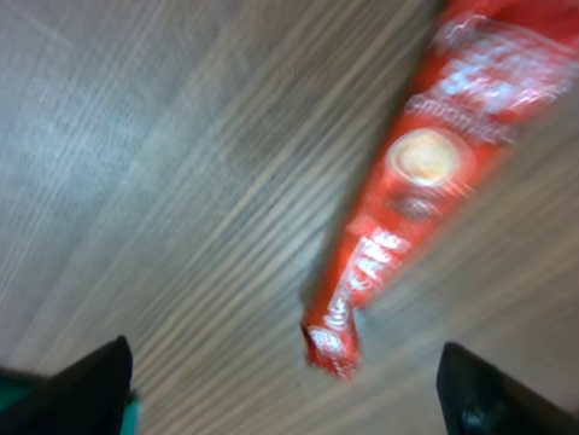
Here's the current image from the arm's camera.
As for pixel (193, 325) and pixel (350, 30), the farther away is pixel (193, 325).
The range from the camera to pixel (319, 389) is 20.8 centimetres.
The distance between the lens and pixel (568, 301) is 16.5 centimetres.
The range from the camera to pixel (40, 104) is 11.7 centimetres.
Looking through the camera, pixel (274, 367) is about 19.6 centimetres away.
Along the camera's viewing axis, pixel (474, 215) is 13.9 centimetres out.
